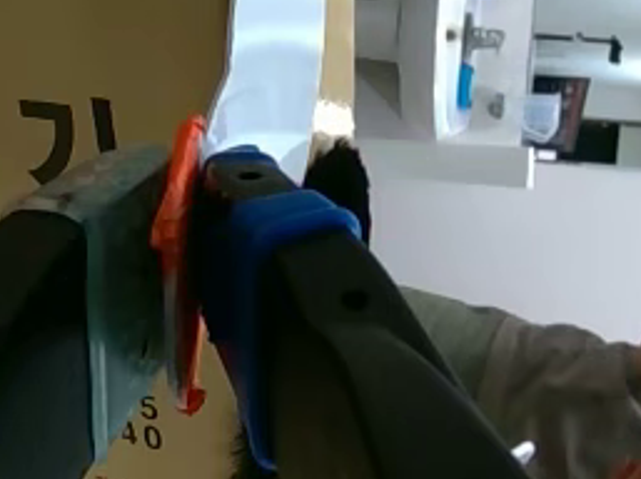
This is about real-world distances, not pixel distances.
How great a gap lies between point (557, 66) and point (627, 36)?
0.199 m

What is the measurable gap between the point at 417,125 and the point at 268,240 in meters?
2.267

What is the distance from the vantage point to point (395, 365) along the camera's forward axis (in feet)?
0.270

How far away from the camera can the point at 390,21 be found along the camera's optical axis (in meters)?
2.385

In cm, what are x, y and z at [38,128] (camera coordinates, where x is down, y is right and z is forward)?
(-1.7, -4.3, 14.7)

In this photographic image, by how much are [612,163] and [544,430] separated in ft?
5.699

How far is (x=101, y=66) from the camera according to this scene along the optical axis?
0.452 ft

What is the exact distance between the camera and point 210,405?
174mm

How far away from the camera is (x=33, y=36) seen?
137 millimetres

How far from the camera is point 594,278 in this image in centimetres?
258.1

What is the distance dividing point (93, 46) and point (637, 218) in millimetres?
2563

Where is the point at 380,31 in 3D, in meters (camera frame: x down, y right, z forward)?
(-0.516, 0.147, 2.390)

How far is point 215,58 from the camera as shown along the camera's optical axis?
0.437 ft

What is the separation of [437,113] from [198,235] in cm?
224.3

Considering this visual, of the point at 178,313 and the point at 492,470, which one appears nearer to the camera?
the point at 492,470

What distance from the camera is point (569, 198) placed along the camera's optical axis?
2579mm

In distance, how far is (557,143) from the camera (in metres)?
2.686

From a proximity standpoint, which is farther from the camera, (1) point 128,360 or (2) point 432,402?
(1) point 128,360

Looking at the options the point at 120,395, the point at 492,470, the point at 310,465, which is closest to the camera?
the point at 492,470

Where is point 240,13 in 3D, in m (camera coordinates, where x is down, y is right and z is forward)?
(-0.031, -0.011, 0.133)

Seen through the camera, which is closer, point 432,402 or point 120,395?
point 432,402

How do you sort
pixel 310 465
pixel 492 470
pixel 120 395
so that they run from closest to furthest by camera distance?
pixel 492 470
pixel 310 465
pixel 120 395
